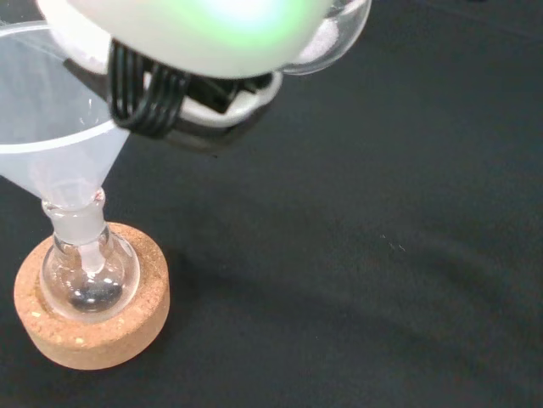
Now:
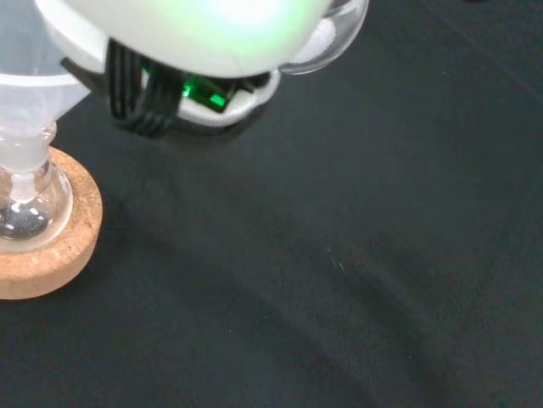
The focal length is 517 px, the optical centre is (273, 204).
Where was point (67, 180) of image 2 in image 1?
[128, 243]
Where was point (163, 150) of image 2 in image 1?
[202, 197]
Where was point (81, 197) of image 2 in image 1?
[144, 255]
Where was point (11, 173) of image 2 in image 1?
[77, 246]
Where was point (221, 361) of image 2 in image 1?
[318, 367]
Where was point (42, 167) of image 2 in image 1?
[103, 233]
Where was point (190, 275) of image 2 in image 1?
[262, 298]
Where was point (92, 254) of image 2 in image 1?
[169, 302]
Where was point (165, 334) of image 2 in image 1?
[257, 357]
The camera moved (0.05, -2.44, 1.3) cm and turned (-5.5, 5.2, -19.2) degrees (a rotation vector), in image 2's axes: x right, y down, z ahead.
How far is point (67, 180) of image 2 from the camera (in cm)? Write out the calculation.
Match in image 1: (128, 243)
Lens distortion: small
With the camera's turn undone = (128, 243) rotated by (5.5, -5.2, 19.2) degrees = (80, 135)
Parallax in y = 135 - 180 = -45 px
Pixels from centre = 135 - 204 = -69 px
Depth = (focal length * move down - pixels from centre * move ahead) / parallax = (517 * (-2.44) - (-69) * 1.3) / (-45) = (-1261.48 - (-89.7)) / (-45) = -1171.78 / (-45) = 26.0 cm
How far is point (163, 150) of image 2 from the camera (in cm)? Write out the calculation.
Match in image 1: (202, 197)
Lens distortion: small
With the camera's turn undone = (202, 197) rotated by (5.5, -5.2, 19.2) degrees = (168, 116)
Parallax in y = 116 - 150 = -34 px
Pixels from centre = 116 - 204 = -88 px
Depth = (focal length * move down - pixels from centre * move ahead) / parallax = (517 * (-2.44) - (-88) * 1.3) / (-34) = (-1261.48 - (-114.4)) / (-34) = -1147.08 / (-34) = 33.7 cm
